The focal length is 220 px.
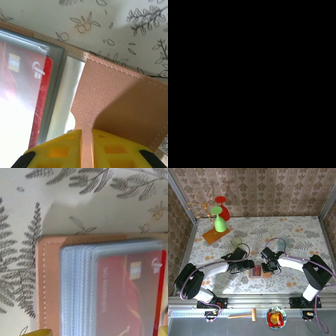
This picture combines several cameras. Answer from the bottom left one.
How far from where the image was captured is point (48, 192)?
11.3 cm

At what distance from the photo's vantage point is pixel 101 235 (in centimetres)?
13.3

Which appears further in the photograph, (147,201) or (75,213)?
(147,201)

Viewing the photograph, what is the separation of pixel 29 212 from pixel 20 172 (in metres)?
0.019

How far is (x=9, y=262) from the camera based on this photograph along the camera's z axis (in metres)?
0.111

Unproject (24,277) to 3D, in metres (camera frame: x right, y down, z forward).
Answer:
(-0.031, 0.013, 0.116)

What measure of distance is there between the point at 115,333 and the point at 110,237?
0.060m

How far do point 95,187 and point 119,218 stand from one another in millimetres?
25

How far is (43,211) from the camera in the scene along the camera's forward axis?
0.114 meters

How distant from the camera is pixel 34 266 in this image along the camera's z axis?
0.117 m

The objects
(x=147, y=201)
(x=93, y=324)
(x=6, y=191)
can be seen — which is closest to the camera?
(x=6, y=191)

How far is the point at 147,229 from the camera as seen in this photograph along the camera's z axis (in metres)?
0.152

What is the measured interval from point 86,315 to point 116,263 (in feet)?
0.109

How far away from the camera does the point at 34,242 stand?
0.377 ft

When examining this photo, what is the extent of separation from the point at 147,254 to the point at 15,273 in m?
0.077

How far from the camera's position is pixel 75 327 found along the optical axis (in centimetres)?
12.3

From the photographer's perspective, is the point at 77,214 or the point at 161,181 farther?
the point at 161,181

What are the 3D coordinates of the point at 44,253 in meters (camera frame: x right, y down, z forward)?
(-0.020, 0.001, 0.112)

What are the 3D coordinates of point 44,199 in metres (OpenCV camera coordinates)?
(-0.020, -0.026, 0.113)

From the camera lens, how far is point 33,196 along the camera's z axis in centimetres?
11.0

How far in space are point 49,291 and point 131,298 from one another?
1.99 inches

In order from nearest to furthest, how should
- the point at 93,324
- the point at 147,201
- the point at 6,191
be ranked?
the point at 6,191, the point at 93,324, the point at 147,201
